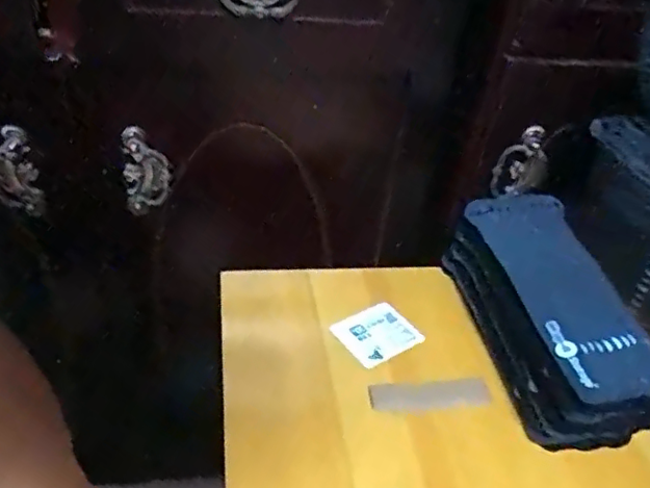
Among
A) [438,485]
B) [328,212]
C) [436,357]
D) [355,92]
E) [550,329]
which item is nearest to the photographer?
[438,485]

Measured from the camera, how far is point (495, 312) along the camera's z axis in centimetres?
47.7

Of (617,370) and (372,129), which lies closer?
(617,370)

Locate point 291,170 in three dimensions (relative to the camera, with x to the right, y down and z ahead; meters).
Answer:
(-0.032, -0.071, 0.590)

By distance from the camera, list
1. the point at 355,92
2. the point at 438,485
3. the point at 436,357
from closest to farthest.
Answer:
the point at 438,485
the point at 436,357
the point at 355,92

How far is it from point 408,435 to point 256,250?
0.911ft

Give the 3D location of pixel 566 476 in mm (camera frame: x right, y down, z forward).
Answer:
(157, 151, 398)

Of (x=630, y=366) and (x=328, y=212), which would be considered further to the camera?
(x=328, y=212)

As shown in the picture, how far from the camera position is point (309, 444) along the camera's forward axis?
0.407 metres

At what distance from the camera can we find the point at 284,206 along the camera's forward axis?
0.611m

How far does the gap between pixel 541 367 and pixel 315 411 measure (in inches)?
6.21

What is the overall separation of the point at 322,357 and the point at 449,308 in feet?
0.397

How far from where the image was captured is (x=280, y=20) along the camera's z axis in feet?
1.592

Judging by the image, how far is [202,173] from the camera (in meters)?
0.587

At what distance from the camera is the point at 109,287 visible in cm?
61.3

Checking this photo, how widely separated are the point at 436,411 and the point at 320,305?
0.129 metres

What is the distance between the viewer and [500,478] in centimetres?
38.7

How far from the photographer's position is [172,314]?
2.058ft

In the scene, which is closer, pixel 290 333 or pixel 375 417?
pixel 375 417

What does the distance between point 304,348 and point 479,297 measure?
0.149 metres

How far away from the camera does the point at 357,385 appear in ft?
1.454

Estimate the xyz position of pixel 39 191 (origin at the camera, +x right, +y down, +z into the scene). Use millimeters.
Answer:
(-260, -47, 564)

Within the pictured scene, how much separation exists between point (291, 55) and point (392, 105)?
0.113 meters
